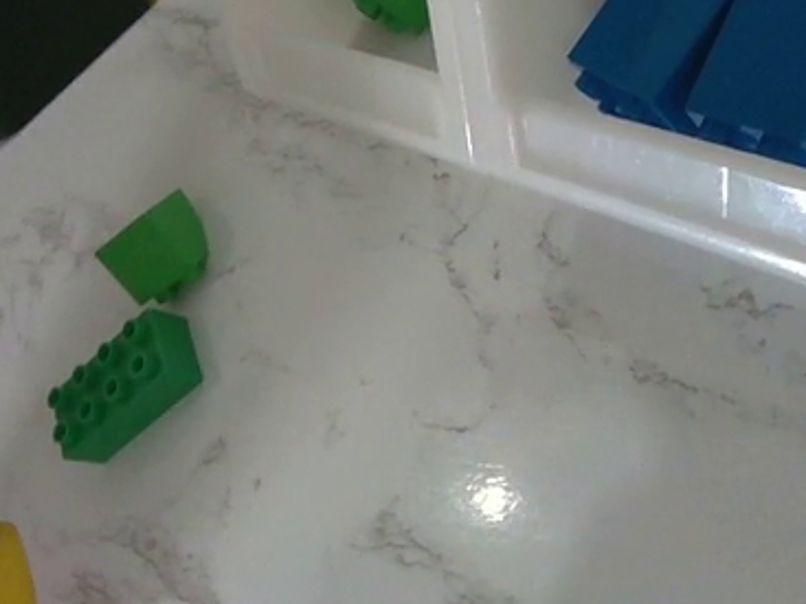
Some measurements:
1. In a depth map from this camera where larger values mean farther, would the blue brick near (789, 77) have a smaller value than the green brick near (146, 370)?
yes
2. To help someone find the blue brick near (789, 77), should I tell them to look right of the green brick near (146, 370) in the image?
yes
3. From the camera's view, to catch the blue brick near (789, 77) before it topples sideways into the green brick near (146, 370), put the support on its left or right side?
left
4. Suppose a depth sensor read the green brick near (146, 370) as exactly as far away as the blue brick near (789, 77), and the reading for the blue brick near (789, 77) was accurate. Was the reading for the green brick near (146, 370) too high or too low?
too low
